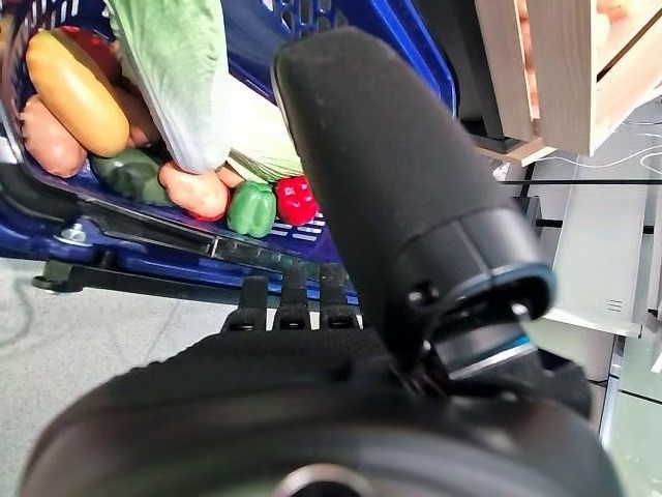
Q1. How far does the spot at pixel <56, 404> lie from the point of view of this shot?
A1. About 16.0 inches from the camera.

